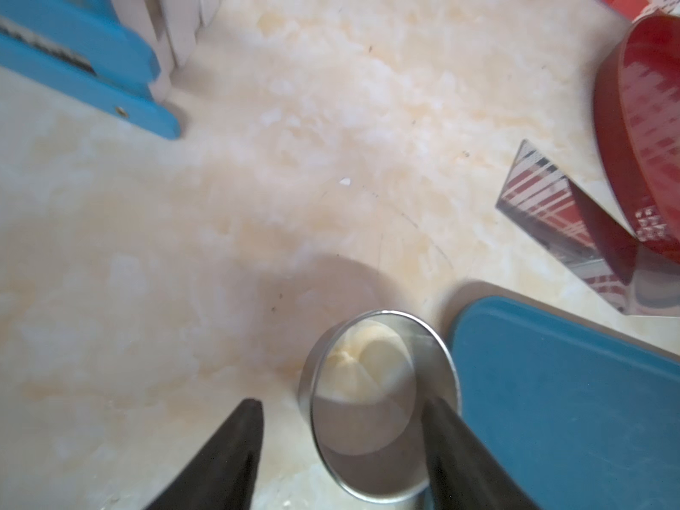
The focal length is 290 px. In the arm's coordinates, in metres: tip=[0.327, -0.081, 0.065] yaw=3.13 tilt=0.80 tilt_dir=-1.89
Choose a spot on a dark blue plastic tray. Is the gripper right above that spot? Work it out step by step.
Dark blue plastic tray: pixel (612, 429)
Going straight down, the gripper lands at: (310, 392)
Error right in the image ≈ 0.198 m
Error up in the image ≈ -0.028 m
Image right, in the arm's axes = (cos(yaw), sin(yaw)) = (cos(3.13), sin(3.13)) = (-1.000, 0.012)
Image up, in the arm's axes = (-sin(yaw), cos(yaw)) = (-0.012, -1.000)
Move = error right × image right + error up × image up = 0.198 × (-1.000, 0.012) + (-0.028) × (-0.012, -1.000) = (-0.198, 0.030) m
Target = tip + move = (0.327, -0.081) + (-0.198, 0.030) = (0.129, -0.051) m
Length of the move = √((-0.198)² + 0.030²) = 0.200 m
Lined up (within 0.02 m)? 0.200 ≥ 0.02, so no
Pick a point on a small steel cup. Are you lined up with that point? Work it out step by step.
Small steel cup: pixel (368, 438)
Going straight down, the gripper lands at: (310, 392)
Error right in the image ≈ 0.031 m
Error up in the image ≈ -0.022 m
Image right, in the arm's axes = (cos(yaw), sin(yaw)) = (cos(3.13), sin(3.13)) = (-1.000, 0.012)
Image up, in the arm's axes = (-sin(yaw), cos(yaw)) = (-0.012, -1.000)
Move = error right × image right + error up × image up = 0.031 × (-1.000, 0.012) + (-0.022) × (-0.012, -1.000) = (-0.031, 0.022) m
Target = tip + move = (0.327, -0.081) + (-0.031, 0.022) = (0.296, -0.059) m
Length of the move = √((-0.031)² + 0.022²) = 0.038 m
Lined up (within 0.02 m)? 0.038 ≥ 0.02, so no
